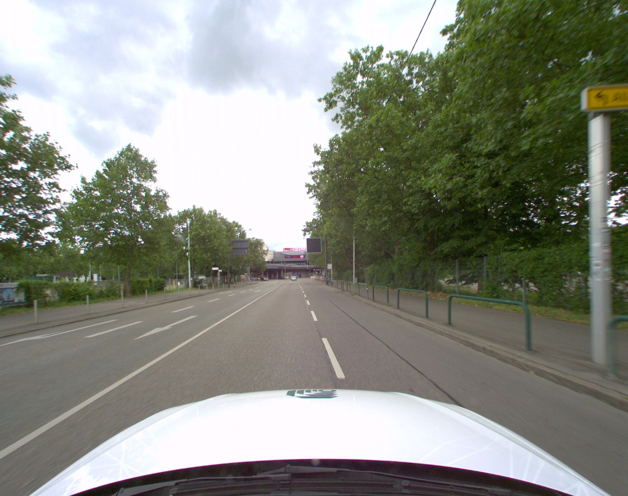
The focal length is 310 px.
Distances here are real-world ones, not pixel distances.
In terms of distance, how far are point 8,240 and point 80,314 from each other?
14.2 ft

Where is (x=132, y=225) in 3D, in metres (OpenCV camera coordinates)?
(-14.59, -1.75, 24.45)

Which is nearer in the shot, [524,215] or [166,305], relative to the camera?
[524,215]

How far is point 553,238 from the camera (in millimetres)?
13689

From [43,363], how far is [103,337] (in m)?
2.74

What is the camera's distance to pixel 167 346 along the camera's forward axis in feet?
22.3

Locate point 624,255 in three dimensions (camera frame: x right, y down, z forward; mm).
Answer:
(8280, 225, 8346)

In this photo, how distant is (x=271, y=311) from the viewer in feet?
43.8

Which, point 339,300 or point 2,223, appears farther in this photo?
point 339,300

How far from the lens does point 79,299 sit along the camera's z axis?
19.7 m

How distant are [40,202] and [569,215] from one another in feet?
74.2

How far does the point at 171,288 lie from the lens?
3729cm

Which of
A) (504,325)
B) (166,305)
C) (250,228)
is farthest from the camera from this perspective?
(250,228)

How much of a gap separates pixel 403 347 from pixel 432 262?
50.3ft

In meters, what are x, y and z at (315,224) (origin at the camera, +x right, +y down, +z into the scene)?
(0.30, -4.67, 62.67)

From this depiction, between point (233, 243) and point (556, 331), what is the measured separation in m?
46.2

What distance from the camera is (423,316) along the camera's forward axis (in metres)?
10.3

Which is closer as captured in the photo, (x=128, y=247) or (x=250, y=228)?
(x=128, y=247)

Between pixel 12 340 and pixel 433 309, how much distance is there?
557 inches

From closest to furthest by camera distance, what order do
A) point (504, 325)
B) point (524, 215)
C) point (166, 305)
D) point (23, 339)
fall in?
point (504, 325) < point (23, 339) < point (524, 215) < point (166, 305)

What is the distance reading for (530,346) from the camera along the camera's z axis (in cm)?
588

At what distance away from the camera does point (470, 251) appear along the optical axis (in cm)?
1713

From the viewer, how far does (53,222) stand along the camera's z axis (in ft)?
45.6
